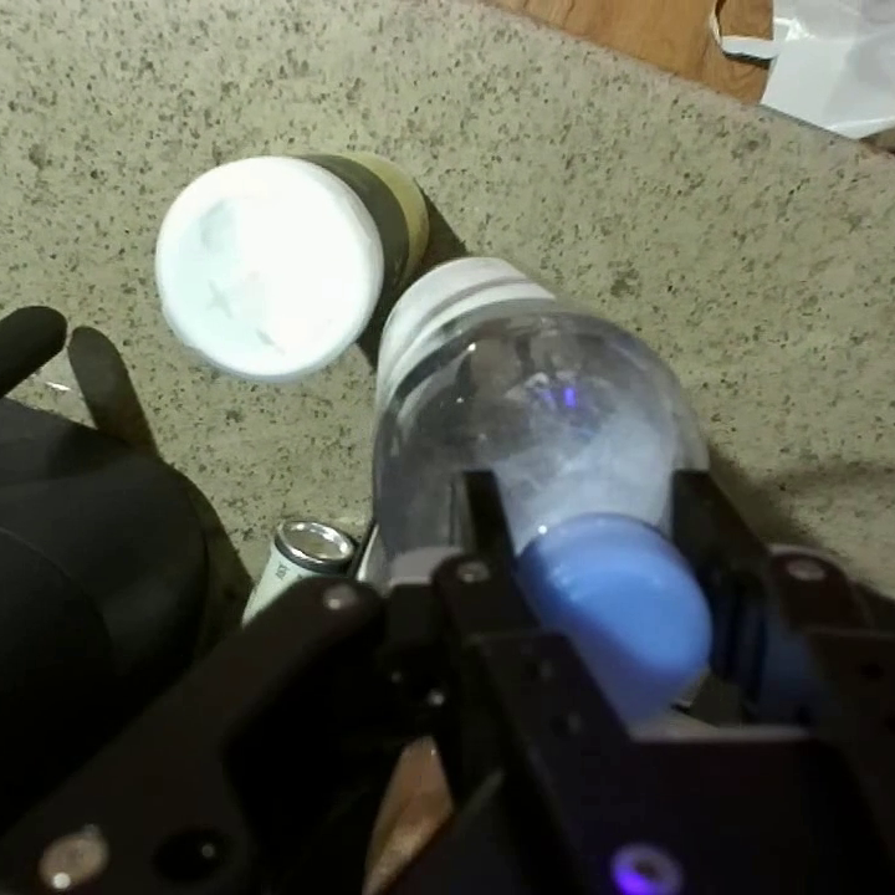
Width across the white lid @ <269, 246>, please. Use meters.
0.083 meters.

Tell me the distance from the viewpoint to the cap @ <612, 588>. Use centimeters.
14.1 centimeters.

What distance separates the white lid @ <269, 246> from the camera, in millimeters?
338 millimeters.

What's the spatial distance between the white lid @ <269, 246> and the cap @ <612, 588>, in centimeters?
23.6 centimeters.

